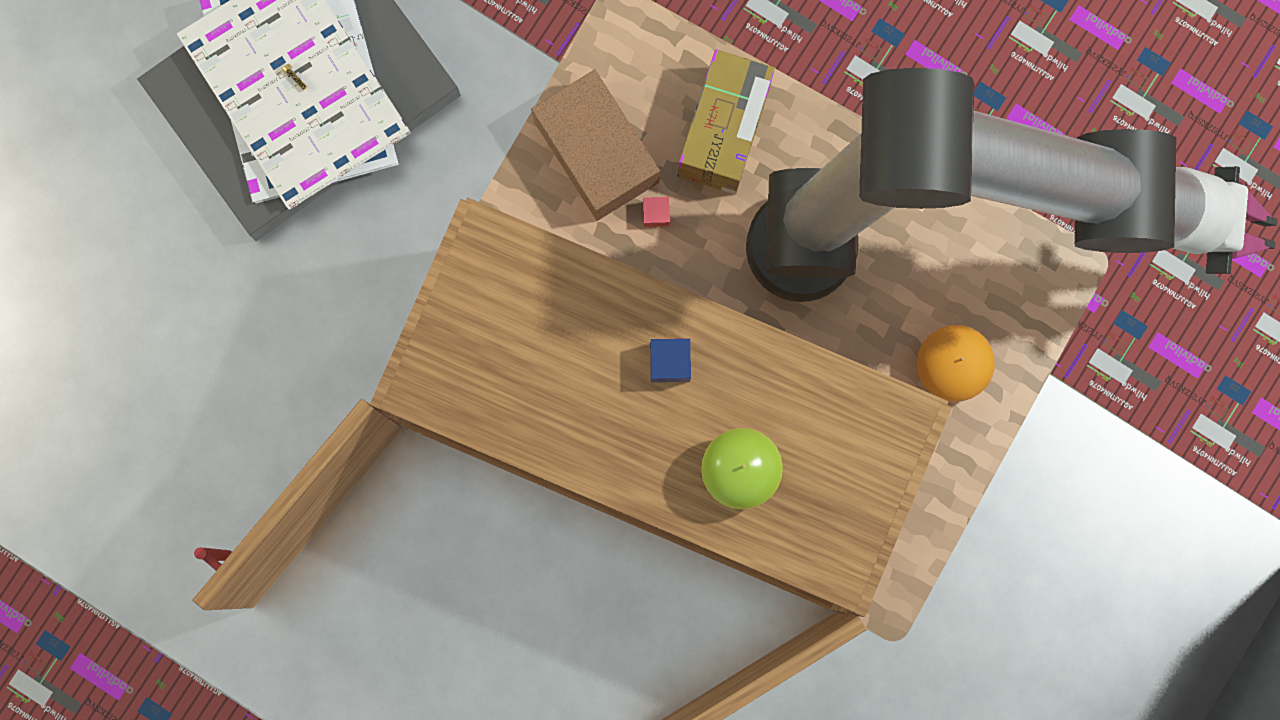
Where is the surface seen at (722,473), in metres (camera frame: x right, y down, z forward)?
(0.070, 0.096, 1.871)

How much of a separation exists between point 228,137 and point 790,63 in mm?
916

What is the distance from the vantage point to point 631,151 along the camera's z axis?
215.2 centimetres

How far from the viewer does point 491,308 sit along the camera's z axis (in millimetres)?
1945

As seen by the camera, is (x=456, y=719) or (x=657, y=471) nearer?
(x=657, y=471)

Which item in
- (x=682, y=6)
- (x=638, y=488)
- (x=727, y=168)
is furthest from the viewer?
(x=682, y=6)

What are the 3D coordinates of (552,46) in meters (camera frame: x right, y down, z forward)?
(-0.113, -0.404, 2.854)

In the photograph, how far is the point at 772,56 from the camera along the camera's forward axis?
285.4 cm

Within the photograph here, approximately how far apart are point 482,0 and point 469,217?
0.970 metres

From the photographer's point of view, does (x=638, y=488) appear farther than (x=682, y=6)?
No

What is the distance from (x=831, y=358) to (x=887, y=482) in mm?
119

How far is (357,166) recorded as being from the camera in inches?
85.22

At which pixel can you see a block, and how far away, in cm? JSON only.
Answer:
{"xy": [656, 211], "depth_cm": 218.5}

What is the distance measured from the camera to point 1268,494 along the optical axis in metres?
2.797

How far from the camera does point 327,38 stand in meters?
2.166

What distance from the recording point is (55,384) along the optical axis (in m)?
2.192

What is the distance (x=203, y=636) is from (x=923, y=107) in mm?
950

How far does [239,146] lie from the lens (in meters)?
2.167
